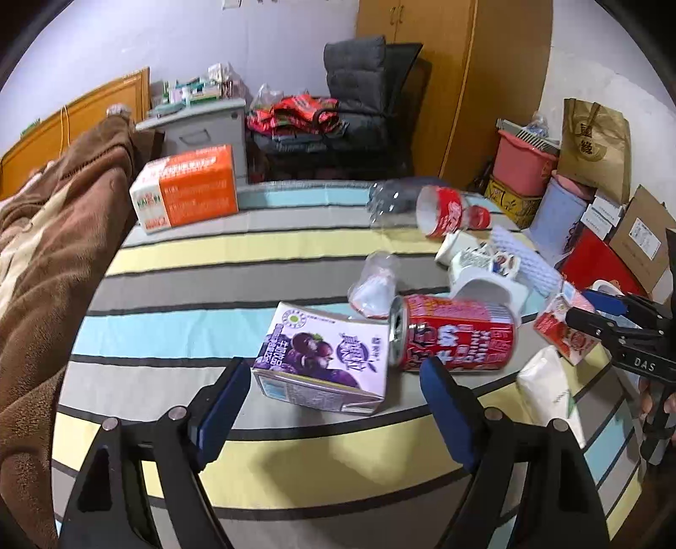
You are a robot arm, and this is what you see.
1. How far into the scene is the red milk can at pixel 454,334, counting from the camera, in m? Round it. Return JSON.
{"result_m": 0.14}
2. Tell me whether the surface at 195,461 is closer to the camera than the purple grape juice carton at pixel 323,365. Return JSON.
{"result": true}
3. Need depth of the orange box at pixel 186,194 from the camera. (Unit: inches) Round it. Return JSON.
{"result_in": 10}
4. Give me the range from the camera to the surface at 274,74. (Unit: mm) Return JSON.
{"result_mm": 946}
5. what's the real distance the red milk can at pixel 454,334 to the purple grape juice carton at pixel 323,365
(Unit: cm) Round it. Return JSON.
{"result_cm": 8}
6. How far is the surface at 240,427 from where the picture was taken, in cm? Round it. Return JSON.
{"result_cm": 14}
